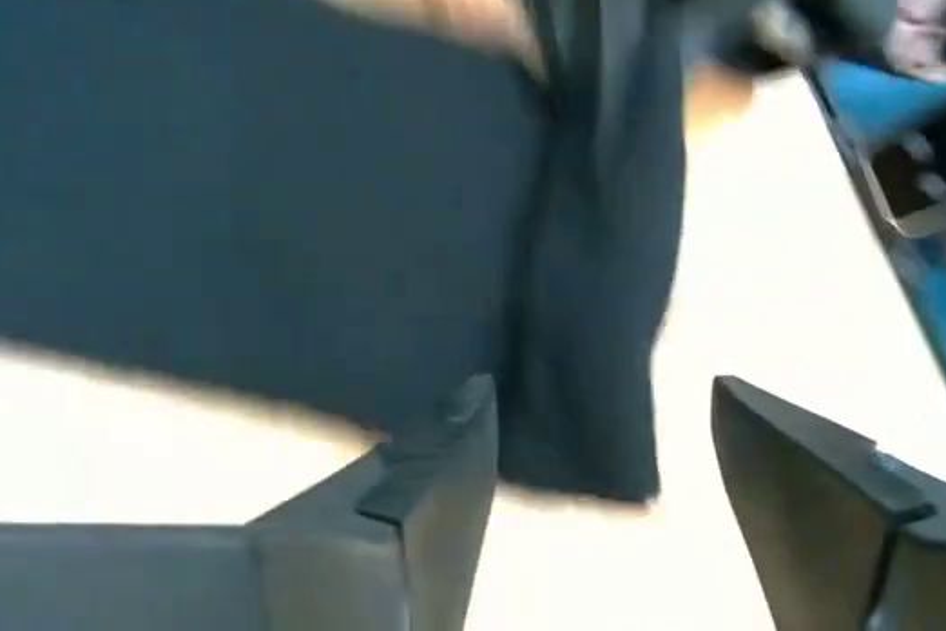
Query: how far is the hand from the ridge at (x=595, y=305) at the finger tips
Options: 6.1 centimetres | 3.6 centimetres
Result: 6.1 centimetres
